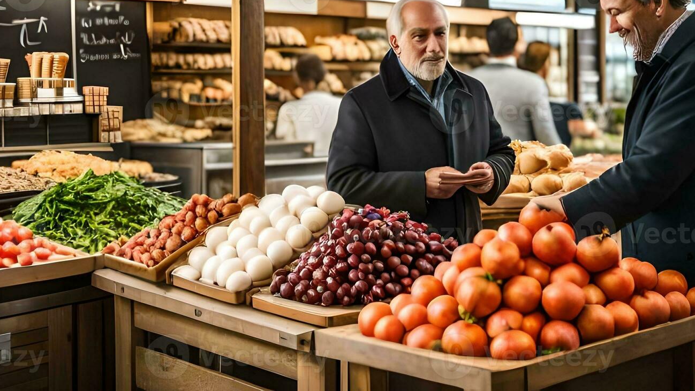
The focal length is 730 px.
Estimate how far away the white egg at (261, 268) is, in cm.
223.4
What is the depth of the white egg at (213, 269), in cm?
234.4
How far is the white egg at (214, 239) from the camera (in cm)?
252.1
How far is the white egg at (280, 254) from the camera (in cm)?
227.5
